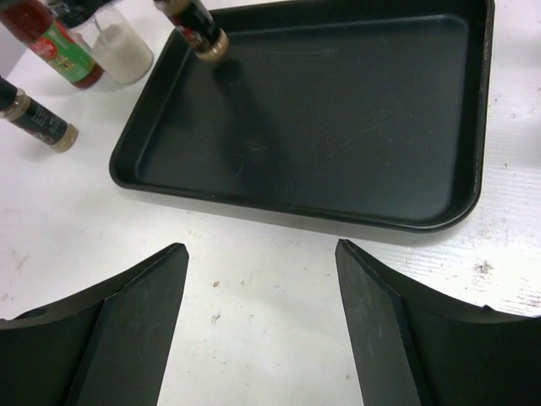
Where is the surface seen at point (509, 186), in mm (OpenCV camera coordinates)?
(170, -14, 235)

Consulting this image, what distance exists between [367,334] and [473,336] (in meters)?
0.06

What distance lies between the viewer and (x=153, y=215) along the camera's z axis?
13.13 inches

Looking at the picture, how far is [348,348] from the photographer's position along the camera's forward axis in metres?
0.23

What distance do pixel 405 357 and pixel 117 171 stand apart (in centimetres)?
34.2

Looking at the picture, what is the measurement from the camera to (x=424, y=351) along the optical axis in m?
0.06

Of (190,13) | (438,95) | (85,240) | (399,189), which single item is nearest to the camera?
(399,189)

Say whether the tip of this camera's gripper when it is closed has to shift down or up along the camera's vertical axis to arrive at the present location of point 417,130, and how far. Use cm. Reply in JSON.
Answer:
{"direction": "up", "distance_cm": 8.2}

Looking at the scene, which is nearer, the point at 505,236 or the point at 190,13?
the point at 505,236

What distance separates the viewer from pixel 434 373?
6.2 cm

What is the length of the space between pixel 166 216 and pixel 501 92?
31.2 centimetres

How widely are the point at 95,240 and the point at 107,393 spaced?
0.30 m

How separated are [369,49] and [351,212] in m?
0.17

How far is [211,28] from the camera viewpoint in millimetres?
347

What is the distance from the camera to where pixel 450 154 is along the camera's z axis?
25.6 cm

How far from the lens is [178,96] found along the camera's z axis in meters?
0.39

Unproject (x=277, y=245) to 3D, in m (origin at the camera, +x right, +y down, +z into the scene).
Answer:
(0.005, 0.033, 0.276)

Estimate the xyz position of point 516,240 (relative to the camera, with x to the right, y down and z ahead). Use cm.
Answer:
(16.4, 2.3, 22.0)

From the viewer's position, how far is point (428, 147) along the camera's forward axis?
265 mm

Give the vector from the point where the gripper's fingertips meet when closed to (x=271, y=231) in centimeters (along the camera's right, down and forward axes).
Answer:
(0.5, 0.2, 13.4)

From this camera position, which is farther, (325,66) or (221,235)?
(325,66)

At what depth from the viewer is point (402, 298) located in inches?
3.22

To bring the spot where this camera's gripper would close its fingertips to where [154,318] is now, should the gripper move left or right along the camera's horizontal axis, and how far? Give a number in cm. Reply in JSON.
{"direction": "left", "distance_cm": 3.3}

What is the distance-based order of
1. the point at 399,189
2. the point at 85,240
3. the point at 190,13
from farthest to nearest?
the point at 85,240
the point at 190,13
the point at 399,189

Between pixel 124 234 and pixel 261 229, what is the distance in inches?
5.86

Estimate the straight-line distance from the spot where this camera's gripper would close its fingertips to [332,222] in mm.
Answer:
131

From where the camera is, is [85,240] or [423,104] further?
[85,240]
